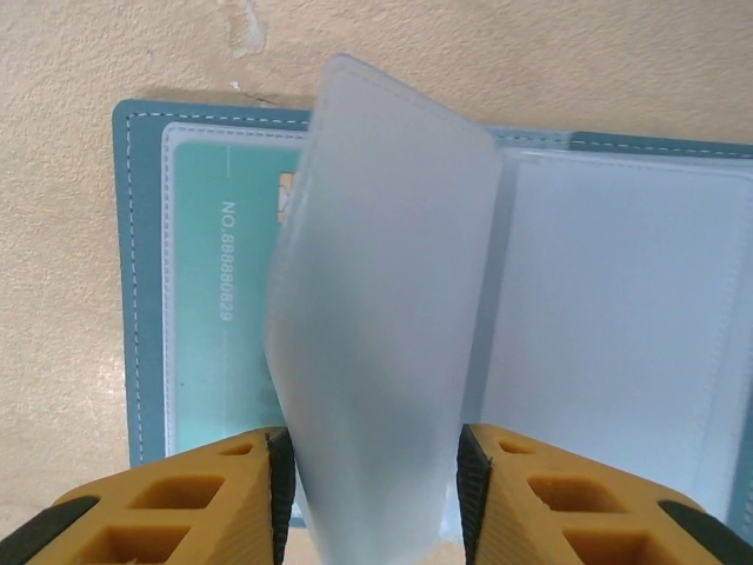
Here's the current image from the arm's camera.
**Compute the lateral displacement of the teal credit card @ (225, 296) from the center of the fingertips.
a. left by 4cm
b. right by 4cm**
a.

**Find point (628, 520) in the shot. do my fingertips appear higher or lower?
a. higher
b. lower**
a.

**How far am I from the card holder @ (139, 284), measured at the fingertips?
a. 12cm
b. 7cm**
b.

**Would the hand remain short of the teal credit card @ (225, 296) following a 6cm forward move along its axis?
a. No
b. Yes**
a.

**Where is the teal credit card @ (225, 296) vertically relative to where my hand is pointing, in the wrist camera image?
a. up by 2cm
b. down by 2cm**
a.

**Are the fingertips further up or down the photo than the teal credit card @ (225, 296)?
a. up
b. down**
b.

